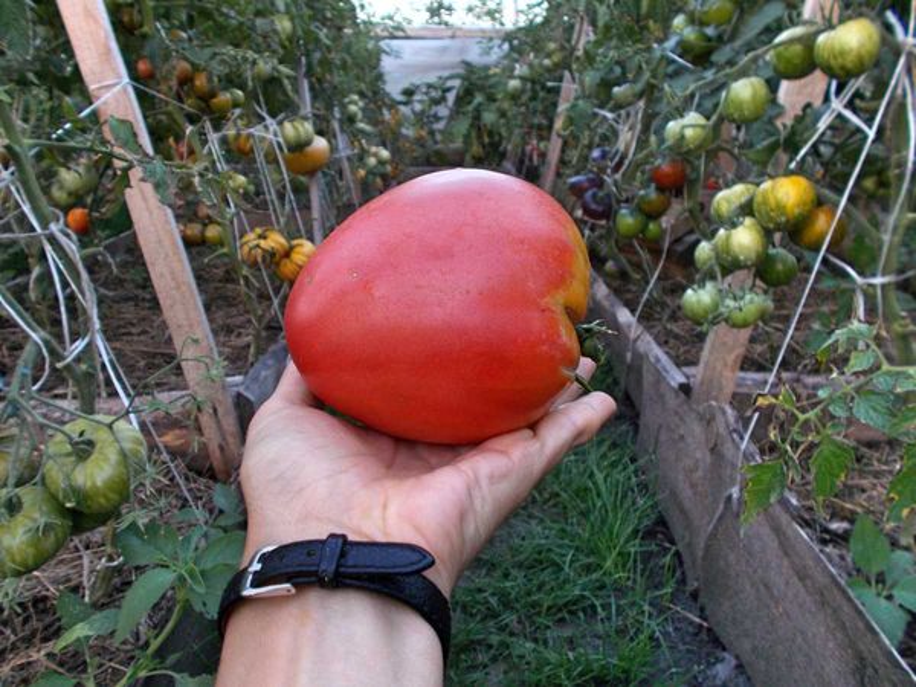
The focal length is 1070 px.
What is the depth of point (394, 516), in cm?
90.4
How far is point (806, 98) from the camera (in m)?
1.309
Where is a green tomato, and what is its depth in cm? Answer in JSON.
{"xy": [93, 464], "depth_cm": 80.7}
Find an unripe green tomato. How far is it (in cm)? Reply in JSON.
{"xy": [848, 49], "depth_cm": 101.7}
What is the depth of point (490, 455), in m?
0.953
